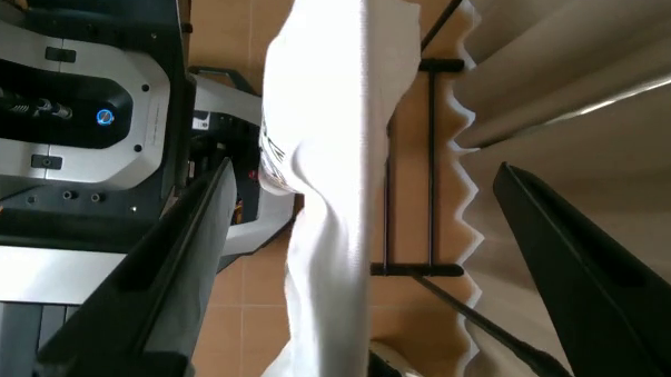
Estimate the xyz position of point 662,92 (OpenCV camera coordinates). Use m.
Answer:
(0.499, -0.146, 0.536)

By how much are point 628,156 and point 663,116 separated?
91 millimetres

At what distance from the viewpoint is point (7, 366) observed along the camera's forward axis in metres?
0.315

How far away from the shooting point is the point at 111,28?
1.175 feet

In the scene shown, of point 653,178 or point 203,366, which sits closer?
point 653,178

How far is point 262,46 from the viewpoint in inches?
49.13

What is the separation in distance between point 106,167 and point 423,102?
3.617 feet

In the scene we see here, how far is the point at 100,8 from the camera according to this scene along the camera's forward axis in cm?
35.7

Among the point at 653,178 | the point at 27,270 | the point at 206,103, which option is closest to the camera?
the point at 27,270

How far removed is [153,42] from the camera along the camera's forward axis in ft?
1.204

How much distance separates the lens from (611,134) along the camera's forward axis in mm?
642

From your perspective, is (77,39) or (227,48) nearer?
(77,39)

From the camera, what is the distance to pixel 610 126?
64.4cm

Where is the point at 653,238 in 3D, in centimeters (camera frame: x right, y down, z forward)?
(50.5, 8.0, 55.7)

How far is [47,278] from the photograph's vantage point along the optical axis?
321 millimetres

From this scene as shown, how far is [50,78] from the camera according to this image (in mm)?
342

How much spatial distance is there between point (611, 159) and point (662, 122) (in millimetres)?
117

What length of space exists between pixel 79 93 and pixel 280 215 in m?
0.681

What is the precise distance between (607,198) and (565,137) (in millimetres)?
173

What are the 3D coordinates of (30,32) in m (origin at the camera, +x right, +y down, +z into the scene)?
(-0.287, -0.147, 0.334)

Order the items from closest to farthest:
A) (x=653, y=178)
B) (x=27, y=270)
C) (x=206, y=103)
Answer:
(x=27, y=270) → (x=653, y=178) → (x=206, y=103)

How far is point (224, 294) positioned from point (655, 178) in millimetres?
1197

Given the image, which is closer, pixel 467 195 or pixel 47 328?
pixel 47 328
